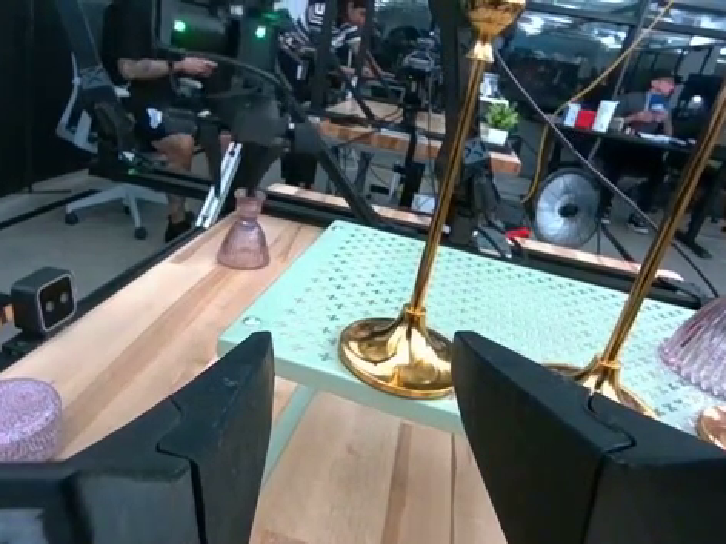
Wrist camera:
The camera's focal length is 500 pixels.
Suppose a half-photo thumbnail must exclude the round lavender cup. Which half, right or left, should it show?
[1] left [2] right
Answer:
[2]
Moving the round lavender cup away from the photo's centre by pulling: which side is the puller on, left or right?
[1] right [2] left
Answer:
[2]
